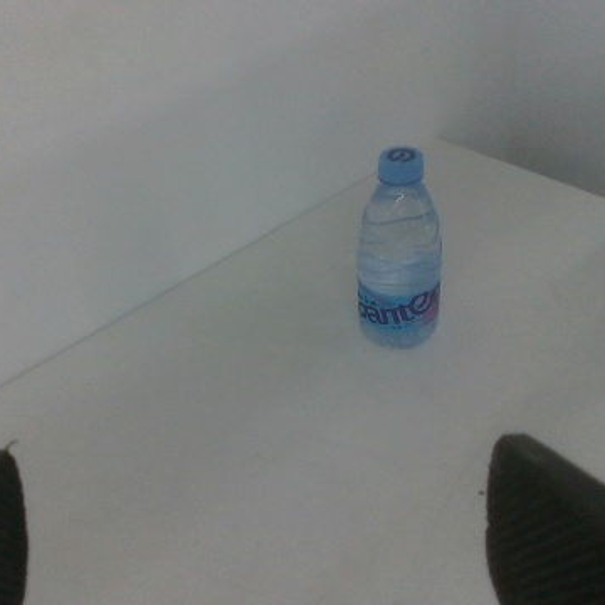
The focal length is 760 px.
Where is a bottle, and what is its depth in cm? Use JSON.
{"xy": [400, 252], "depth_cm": 55.2}
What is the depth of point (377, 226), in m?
0.551
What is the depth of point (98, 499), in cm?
55.0
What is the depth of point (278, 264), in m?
0.731
